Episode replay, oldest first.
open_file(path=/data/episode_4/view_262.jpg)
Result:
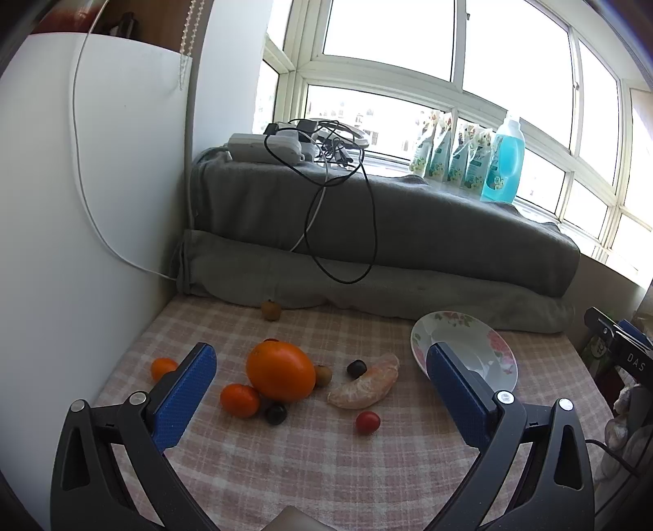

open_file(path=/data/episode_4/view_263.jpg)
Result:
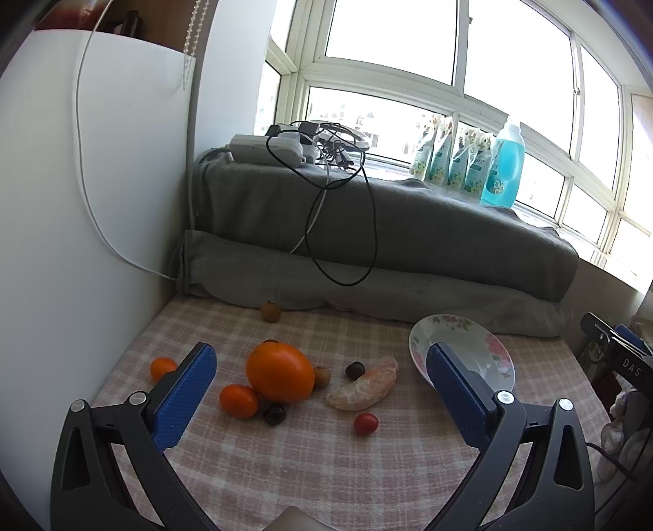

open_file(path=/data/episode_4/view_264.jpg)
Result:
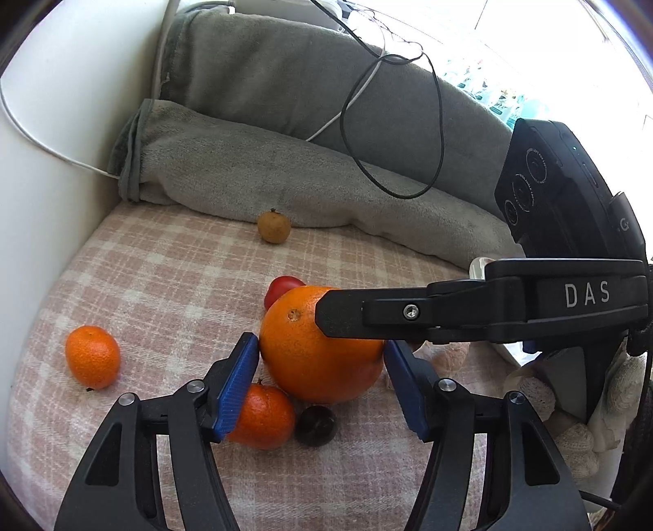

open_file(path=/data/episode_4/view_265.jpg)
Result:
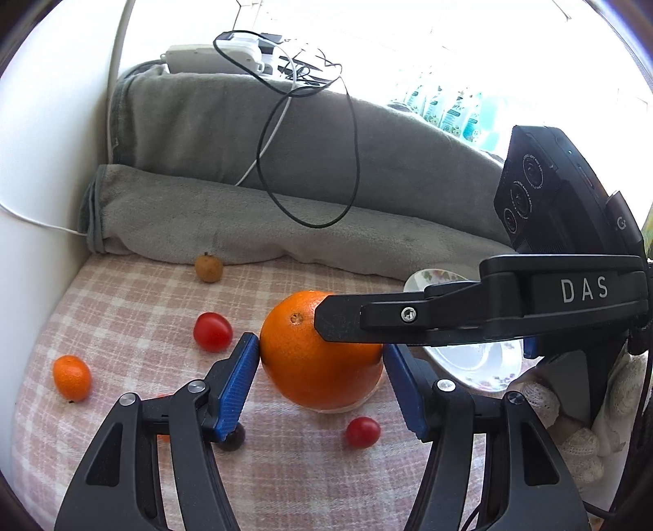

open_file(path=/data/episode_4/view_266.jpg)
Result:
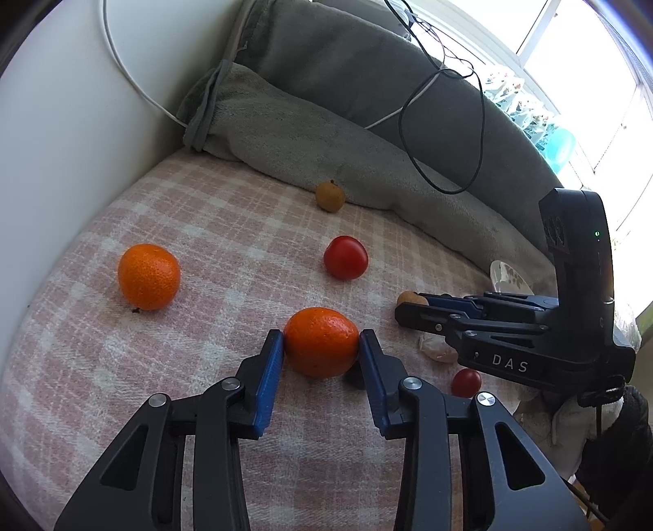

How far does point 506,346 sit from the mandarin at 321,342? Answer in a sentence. Between the mandarin at 321,342 and point 506,346, the distance is 3.6in.
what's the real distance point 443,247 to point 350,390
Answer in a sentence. Measured in 3D, the distance from point 443,247 to point 350,390 is 9.6in.
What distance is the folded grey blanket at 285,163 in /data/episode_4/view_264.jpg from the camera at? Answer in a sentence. The estimated depth of the folded grey blanket at 285,163 in /data/episode_4/view_264.jpg from the camera is 8.8in.
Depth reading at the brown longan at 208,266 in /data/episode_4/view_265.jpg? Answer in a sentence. The estimated depth of the brown longan at 208,266 in /data/episode_4/view_265.jpg from the camera is 9.0in.
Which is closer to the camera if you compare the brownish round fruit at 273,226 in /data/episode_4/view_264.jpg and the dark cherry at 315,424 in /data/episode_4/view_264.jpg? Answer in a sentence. Looking at the brownish round fruit at 273,226 in /data/episode_4/view_264.jpg and the dark cherry at 315,424 in /data/episode_4/view_264.jpg, the camera sits closer to the dark cherry.
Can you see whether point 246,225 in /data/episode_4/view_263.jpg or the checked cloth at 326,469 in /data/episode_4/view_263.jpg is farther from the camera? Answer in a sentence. Comparing point 246,225 in /data/episode_4/view_263.jpg with the checked cloth at 326,469 in /data/episode_4/view_263.jpg, the object at greater depth is point 246,225 in /data/episode_4/view_263.jpg.
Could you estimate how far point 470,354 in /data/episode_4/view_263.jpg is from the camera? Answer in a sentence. Along the camera's viewing axis, point 470,354 in /data/episode_4/view_263.jpg is 13.0in out.
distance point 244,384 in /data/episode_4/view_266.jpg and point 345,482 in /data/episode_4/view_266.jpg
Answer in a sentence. Point 244,384 in /data/episode_4/view_266.jpg and point 345,482 in /data/episode_4/view_266.jpg are 3.3in apart.
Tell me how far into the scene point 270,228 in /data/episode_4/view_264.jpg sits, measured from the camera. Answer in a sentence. The z-distance from the camera to point 270,228 in /data/episode_4/view_264.jpg is 8.1in.
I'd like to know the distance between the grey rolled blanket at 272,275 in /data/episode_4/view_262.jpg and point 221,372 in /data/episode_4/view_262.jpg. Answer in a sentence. The distance of the grey rolled blanket at 272,275 in /data/episode_4/view_262.jpg from point 221,372 in /data/episode_4/view_262.jpg is about 6.5in.
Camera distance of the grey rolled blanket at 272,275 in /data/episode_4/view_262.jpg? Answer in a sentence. The camera sees the grey rolled blanket at 272,275 in /data/episode_4/view_262.jpg at a depth of 14.9in.
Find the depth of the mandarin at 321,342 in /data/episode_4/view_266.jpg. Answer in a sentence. Relative to the camera, the mandarin at 321,342 in /data/episode_4/view_266.jpg sits at a depth of 4.3in.
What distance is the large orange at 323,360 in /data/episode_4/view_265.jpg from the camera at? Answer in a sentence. From where the picture was taken, the large orange at 323,360 in /data/episode_4/view_265.jpg is about 4.0in away.
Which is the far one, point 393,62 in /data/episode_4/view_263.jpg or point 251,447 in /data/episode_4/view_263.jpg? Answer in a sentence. Depth comparison of point 393,62 in /data/episode_4/view_263.jpg and point 251,447 in /data/episode_4/view_263.jpg: the farther is point 393,62 in /data/episode_4/view_263.jpg.
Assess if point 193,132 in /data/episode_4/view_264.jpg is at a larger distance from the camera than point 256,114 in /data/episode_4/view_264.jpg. Nope.
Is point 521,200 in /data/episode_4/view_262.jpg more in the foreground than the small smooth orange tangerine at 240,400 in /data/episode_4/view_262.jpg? Nope.
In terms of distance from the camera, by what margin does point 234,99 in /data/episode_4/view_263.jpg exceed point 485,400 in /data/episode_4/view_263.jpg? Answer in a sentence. Measured from the camera, point 234,99 in /data/episode_4/view_263.jpg sits behind point 485,400 in /data/episode_4/view_263.jpg by 14.1in.
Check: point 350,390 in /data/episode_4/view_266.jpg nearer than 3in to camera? Nope.
